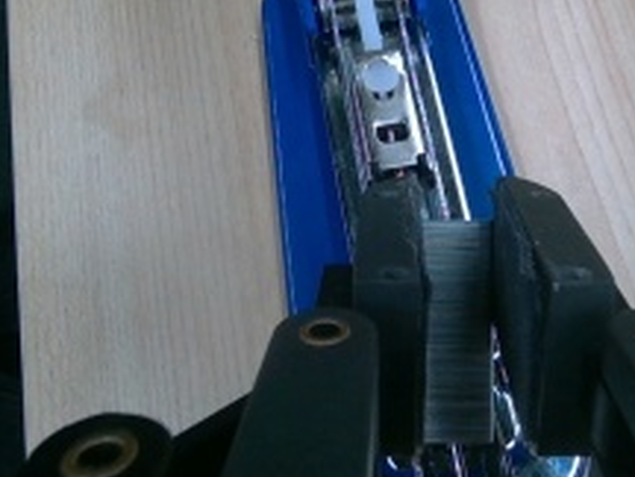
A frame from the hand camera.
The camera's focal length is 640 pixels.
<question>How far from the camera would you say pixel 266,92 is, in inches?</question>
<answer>6.4 inches.</answer>
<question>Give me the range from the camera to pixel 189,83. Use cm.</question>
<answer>16.6 centimetres.</answer>
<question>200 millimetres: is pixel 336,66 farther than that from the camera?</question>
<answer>No.</answer>
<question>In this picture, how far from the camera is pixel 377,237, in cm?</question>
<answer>8.5 centimetres.</answer>
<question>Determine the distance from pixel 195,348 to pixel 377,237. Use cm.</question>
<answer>8.0 centimetres.</answer>
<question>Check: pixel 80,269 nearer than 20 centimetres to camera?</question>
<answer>Yes.</answer>
